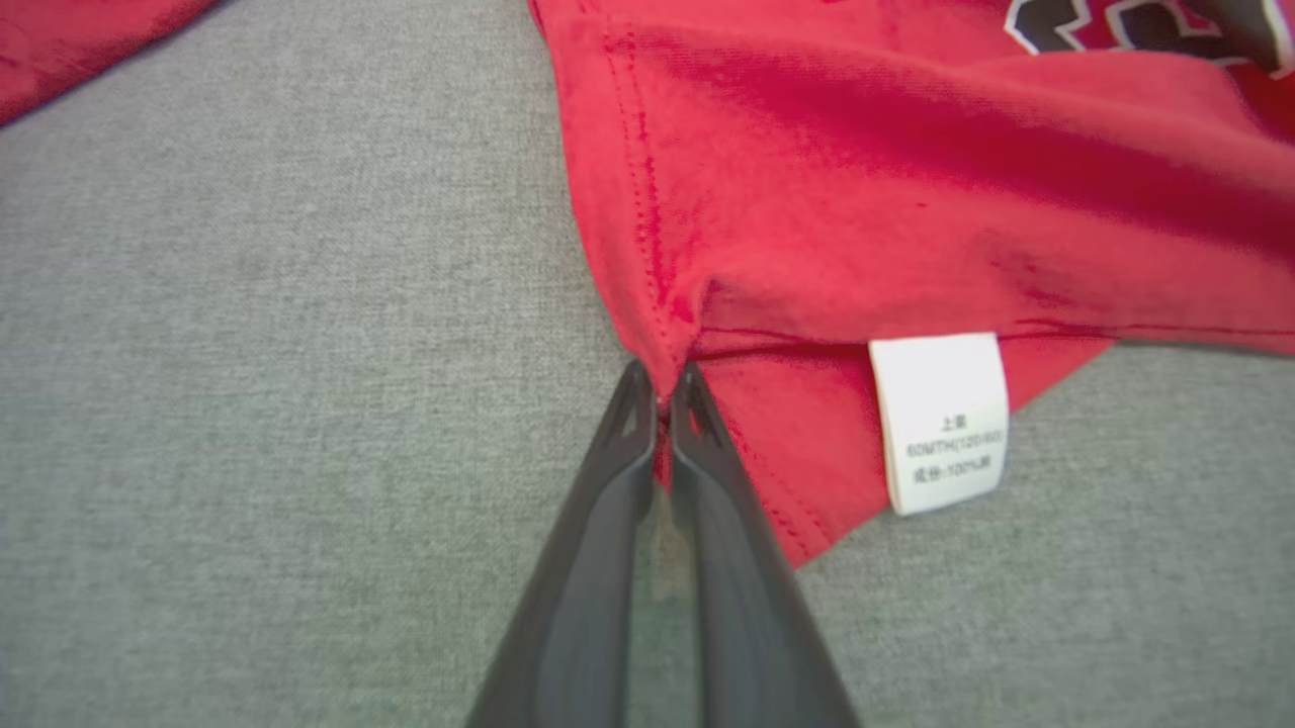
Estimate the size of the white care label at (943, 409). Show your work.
Physical size ≈ 3.2 cm
Edges: (933, 336), (956, 502)
Size in pixels = √((956 - 933)² + (502 - 336)²) = 168 px
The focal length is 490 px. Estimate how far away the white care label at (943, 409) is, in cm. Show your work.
Depth = focal length · physical size / size in pixels = 490 · 3.2 / 168 = 9.3 cm
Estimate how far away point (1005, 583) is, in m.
0.10
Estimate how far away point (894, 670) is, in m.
0.09
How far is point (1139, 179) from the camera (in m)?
0.10
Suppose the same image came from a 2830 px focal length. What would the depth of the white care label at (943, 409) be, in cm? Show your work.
Depth = focal length · physical size / size in pixels = 2830 · 3.2 / 168 = 53.9 cm
